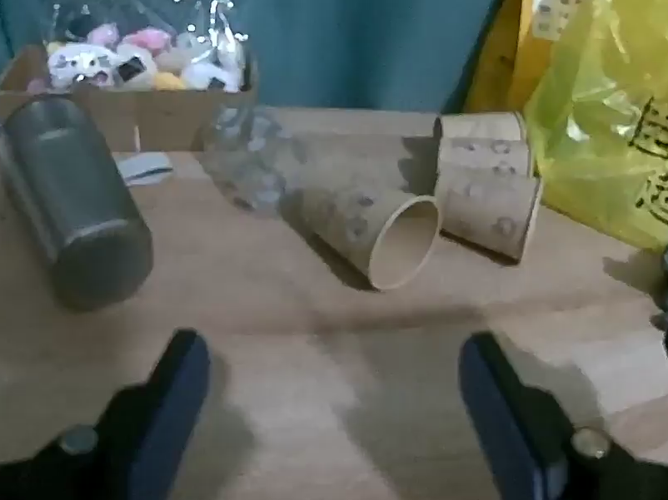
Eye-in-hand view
Q1. how far and which way, in camera directions (left/right, up/down, forward/back), is the paper cup at pixel column 487, row 208 from the grey metal flask at pixel column 62, row 175?
A1. right 28 centimeters; down 2 centimeters; forward 9 centimeters

Q2. Is the paper cup narrow enough relative to a 3.2 centimeters gripper opening? Reply YES or NO.
A2. NO

Q3. For a robot that picked up the grey metal flask, which way would it carry it to reach the yellow plastic bag at pixel column 663, row 133, left or right in the frame?
A3. right

Q4. Destination is the grey metal flask. Moving the yellow plastic bag at pixel column 663, row 133 there: closer to the camera or farther from the camera?
A4. closer

